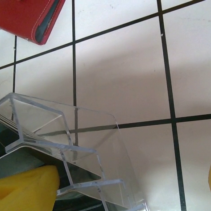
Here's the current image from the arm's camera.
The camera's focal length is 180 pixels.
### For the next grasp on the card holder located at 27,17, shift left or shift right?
left

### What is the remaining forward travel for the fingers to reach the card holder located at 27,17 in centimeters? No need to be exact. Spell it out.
seventeen centimetres

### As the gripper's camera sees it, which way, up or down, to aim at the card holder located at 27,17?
up

